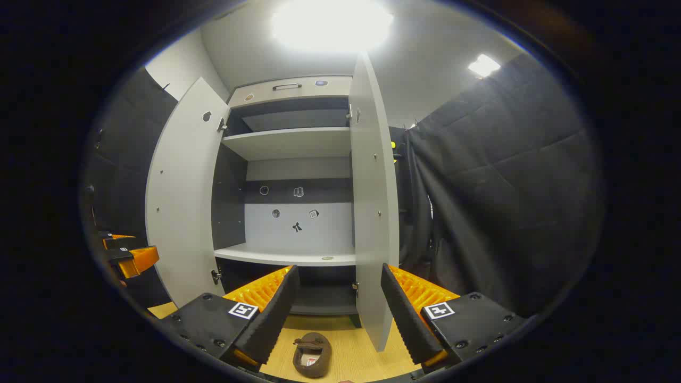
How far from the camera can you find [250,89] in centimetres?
52.6

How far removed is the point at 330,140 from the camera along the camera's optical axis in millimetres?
614

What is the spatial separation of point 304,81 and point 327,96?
0.533ft

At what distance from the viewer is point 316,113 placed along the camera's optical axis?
662 millimetres

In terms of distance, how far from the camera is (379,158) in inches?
9.02

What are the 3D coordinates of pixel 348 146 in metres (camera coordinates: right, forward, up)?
(0.027, 0.679, 0.231)

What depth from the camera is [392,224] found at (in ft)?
0.63

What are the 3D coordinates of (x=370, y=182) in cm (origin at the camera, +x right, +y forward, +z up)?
(4.8, 28.3, 2.5)

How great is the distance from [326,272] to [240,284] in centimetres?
37.8

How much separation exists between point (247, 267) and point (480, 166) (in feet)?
4.18

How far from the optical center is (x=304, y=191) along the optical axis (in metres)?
0.76

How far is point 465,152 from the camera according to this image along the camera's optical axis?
30.01 inches

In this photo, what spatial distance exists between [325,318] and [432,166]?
1.19 m

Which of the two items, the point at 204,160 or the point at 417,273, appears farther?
the point at 417,273

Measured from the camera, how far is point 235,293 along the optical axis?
3.14 inches

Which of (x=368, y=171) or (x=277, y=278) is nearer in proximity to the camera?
(x=277, y=278)

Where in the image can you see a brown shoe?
(313, 354)

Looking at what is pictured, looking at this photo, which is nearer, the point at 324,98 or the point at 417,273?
the point at 324,98
